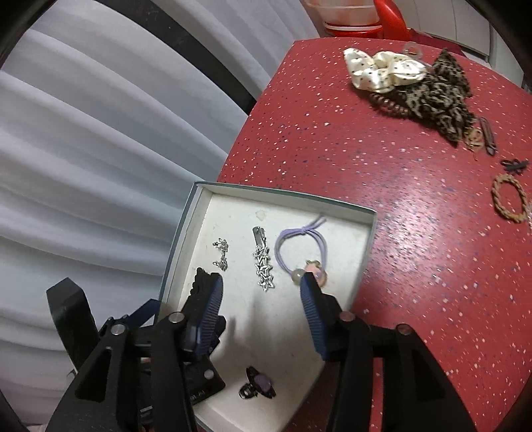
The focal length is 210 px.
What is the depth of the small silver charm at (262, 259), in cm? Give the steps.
Actual size ≈ 6.6 cm
Edges: (257, 226), (267, 290)
Size in the image = √((267 − 257)² + (290 − 226)²) = 65 px
Distance from the camera = focal length × actual size / size in the image = 210 × 6.6 / 65 = 21.3 cm
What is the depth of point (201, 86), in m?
0.34
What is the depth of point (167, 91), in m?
0.30
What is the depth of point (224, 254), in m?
0.23
